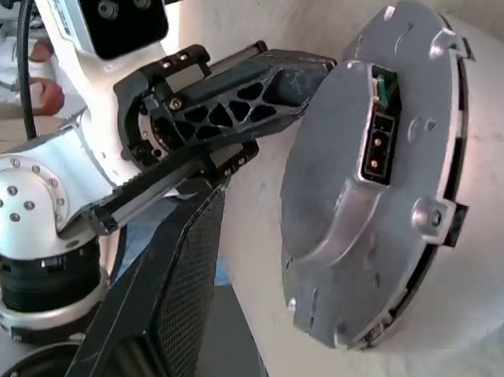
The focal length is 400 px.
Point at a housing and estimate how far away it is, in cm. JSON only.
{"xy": [388, 203], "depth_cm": 7.6}
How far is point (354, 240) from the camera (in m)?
0.084
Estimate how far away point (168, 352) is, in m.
0.062
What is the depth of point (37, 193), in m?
0.203
